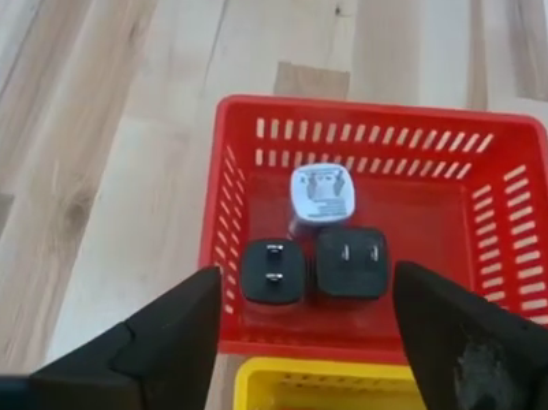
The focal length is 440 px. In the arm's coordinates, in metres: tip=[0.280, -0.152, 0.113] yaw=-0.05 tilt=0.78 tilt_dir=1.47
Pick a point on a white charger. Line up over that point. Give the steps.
White charger: at (321, 185)
Going straight down, the gripper lands at: (282, 340)
Gap right in the image ~ 0.017 m
Gap up in the image ~ 0.068 m
Image right, in the arm's axes = (cos(yaw), sin(yaw)) = (cos(-0.05), sin(-0.05)) = (0.999, -0.050)
Image up, in the arm's axes = (-sin(yaw), cos(yaw)) = (0.050, 0.999)
Move = gap right * image right + gap up * image up = 0.017 * (0.999, -0.050) + 0.068 * (0.050, 0.999) = (0.020, 0.067) m
Target = tip + move = (0.280, -0.152) + (0.020, 0.067) = (0.300, -0.085) m
Length of the move = sqrt(0.020**2 + 0.067**2) = 0.070 m
Lined up to begin with (within 0.02 m)? 0.070 >= 0.02, so no
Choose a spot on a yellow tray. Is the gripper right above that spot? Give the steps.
Yellow tray: at (294, 390)
Going straight down, the gripper lands at: (282, 340)
Gap right in the image ~ 0.004 m
Gap up in the image ~ -0.023 m
Image right, in the arm's axes = (cos(yaw), sin(yaw)) = (cos(-0.05), sin(-0.05)) = (0.999, -0.050)
Image up, in the arm's axes = (-sin(yaw), cos(yaw)) = (0.050, 0.999)
Move = gap right * image right + gap up * image up = 0.004 * (0.999, -0.050) + (-0.023) * (0.050, 0.999) = (0.003, -0.023) m
Target = tip + move = (0.280, -0.152) + (0.003, -0.023) = (0.283, -0.175) m
Length of the move = sqrt(0.003**2 + (-0.023)**2) = 0.023 m
Lined up (within 0.02 m)? 0.023 >= 0.02, so no
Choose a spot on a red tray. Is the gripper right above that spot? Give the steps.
Red tray: at (450, 168)
Going straight down, the gripper lands at: (282, 340)
Gap right in the image ~ 0.091 m
Gap up in the image ~ 0.089 m
Image right, in the arm's axes = (cos(yaw), sin(yaw)) = (cos(-0.05), sin(-0.05)) = (0.999, -0.050)
Image up, in the arm's axes = (-sin(yaw), cos(yaw)) = (0.050, 0.999)
Move = gap right * image right + gap up * image up = 0.091 * (0.999, -0.050) + 0.089 * (0.050, 0.999) = (0.095, 0.084) m
Target = tip + move = (0.280, -0.152) + (0.095, 0.084) = (0.375, -0.068) m
Length of the move = sqrt(0.095**2 + 0.084**2) = 0.127 m
Lined up (within 0.02 m)? 0.127 >= 0.02, so no
